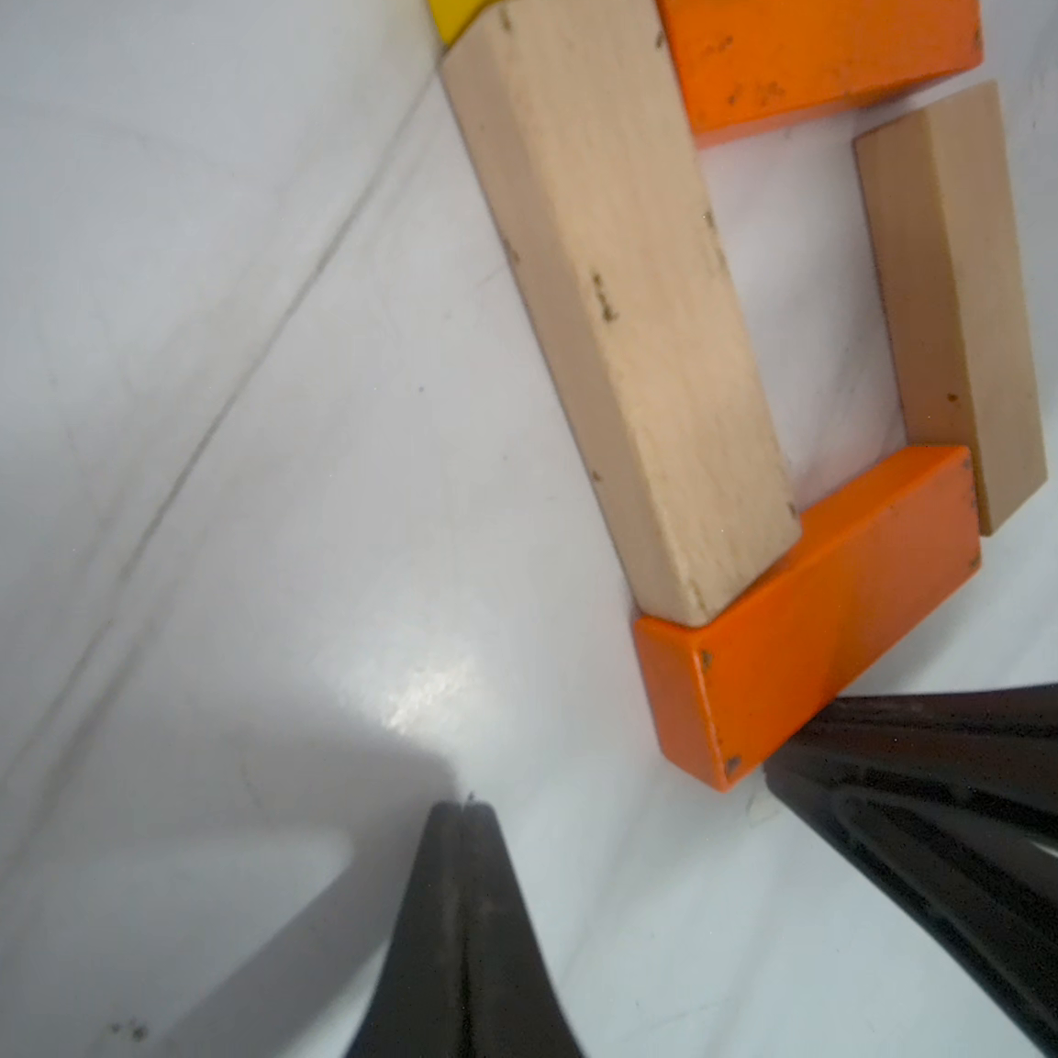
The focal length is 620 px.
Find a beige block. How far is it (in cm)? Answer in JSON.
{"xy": [558, 69], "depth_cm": 7.9}
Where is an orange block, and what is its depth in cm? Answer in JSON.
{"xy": [741, 677], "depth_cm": 10.4}
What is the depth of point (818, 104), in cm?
10.5
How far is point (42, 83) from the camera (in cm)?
6.7
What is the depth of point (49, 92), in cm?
6.7
